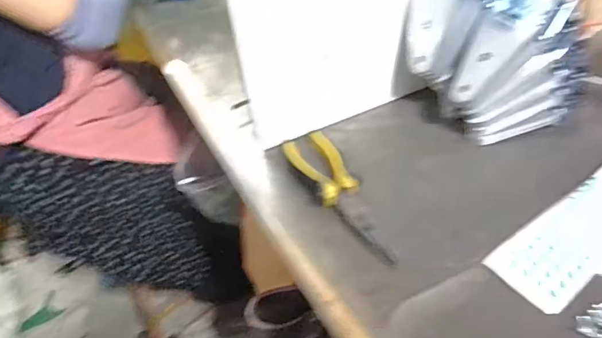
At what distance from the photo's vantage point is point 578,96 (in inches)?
19.49

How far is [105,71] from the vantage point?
84.3 cm

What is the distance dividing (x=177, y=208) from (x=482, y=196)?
2.070 feet

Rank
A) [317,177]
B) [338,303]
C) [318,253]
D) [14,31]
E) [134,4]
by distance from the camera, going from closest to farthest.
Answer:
[338,303] < [318,253] < [317,177] < [14,31] < [134,4]

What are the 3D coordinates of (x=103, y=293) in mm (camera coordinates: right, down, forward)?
(-586, 375, 1376)

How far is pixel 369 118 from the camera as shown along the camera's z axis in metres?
0.548

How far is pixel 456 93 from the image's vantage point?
18.82 inches

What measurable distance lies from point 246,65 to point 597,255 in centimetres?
37.4

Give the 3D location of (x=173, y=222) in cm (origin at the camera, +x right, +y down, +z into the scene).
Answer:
(-25.0, 10.8, 90.7)

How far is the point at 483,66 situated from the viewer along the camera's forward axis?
458 mm

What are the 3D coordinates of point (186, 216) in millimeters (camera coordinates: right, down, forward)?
(-228, 98, 923)

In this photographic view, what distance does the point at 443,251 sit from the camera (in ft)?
1.300

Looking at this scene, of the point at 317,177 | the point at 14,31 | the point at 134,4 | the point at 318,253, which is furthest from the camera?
the point at 134,4

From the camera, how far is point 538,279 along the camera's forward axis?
357mm

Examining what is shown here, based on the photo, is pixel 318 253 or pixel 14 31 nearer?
pixel 318 253

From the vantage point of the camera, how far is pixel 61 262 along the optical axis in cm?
139.9

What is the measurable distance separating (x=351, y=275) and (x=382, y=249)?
39 mm

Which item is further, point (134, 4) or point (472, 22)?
point (134, 4)

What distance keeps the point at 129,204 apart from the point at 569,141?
0.720 meters

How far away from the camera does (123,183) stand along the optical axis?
82.4 centimetres

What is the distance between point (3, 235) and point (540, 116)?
156.2cm

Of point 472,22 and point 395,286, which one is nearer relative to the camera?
point 395,286

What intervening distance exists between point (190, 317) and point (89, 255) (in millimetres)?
418
